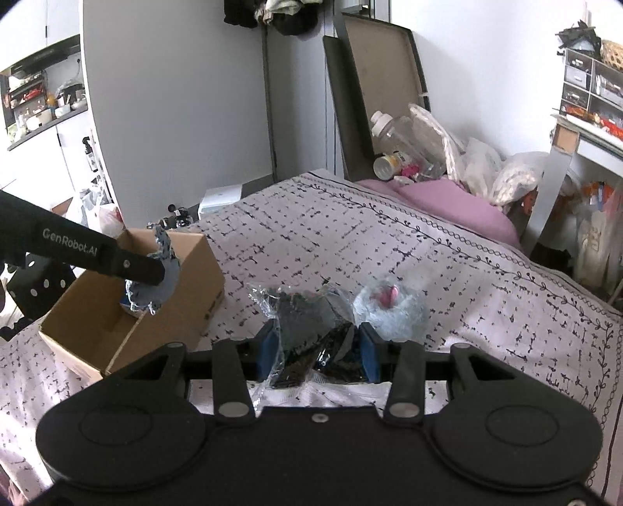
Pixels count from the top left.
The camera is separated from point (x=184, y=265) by 282mm.
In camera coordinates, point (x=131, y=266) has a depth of 143mm.
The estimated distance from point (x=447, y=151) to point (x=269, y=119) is 1228mm.
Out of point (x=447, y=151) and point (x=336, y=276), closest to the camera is point (x=336, y=276).
